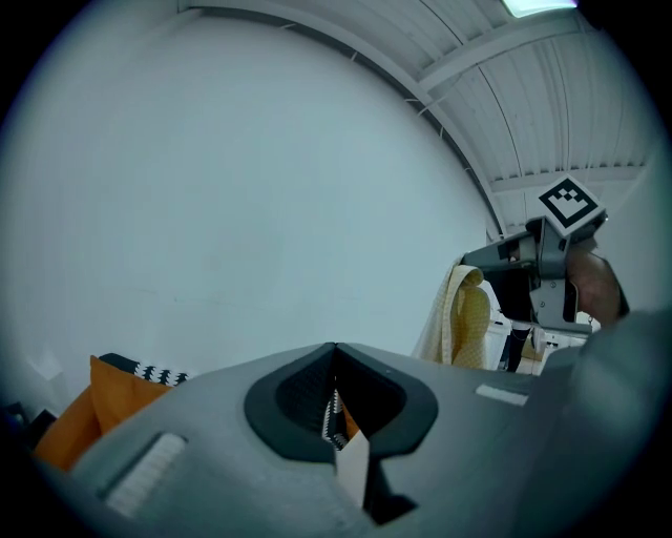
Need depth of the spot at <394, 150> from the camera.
Depth: 83.1 centimeters.
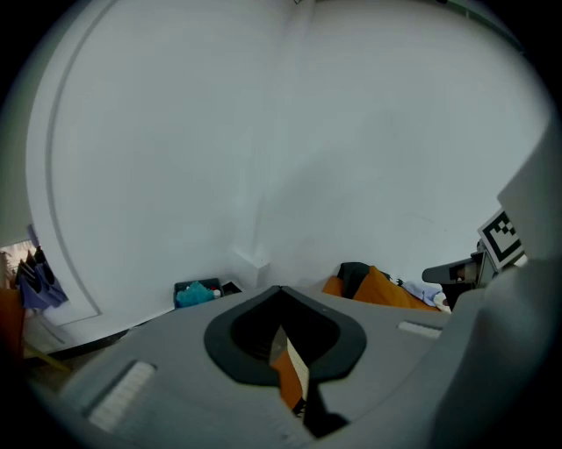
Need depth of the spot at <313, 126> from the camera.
Depth: 56.4 centimeters.
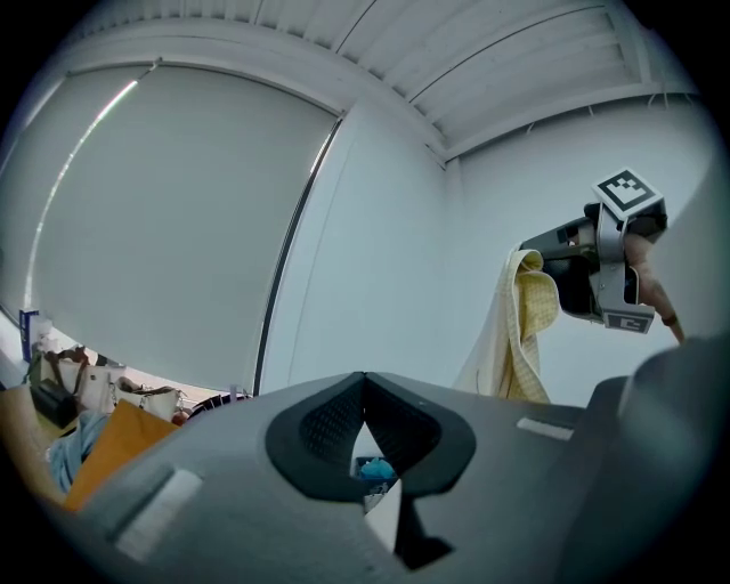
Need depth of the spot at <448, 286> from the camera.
Depth: 114.3 centimeters.
